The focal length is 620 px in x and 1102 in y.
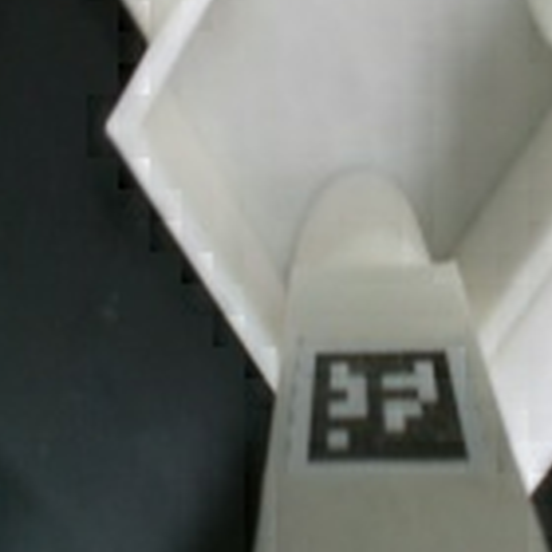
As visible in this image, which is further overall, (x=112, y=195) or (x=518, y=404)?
(x=112, y=195)

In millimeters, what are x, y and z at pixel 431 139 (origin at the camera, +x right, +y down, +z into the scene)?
(37, -18, 144)

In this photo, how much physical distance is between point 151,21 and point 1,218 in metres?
0.052

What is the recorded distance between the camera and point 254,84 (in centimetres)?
14.2

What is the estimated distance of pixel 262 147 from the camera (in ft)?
0.477

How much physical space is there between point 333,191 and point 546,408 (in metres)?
0.054

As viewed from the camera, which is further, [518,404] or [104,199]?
[104,199]

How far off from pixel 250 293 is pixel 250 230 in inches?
0.84

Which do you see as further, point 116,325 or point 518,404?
point 116,325

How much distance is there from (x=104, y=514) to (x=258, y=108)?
0.074 meters

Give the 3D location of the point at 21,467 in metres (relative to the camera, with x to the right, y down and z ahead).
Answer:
(-0.064, 0.027, 0.166)

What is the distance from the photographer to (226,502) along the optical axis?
0.550 feet

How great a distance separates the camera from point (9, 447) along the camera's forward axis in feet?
0.540

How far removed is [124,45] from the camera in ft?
0.468

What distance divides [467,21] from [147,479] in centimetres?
10.2

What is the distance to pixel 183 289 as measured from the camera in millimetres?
155

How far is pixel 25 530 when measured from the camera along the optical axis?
170 millimetres

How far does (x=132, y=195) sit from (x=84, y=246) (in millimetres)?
14

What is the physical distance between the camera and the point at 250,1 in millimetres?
138

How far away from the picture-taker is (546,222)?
12.4 cm

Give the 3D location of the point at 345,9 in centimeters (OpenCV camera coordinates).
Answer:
(1.5, -3.3, 13.8)
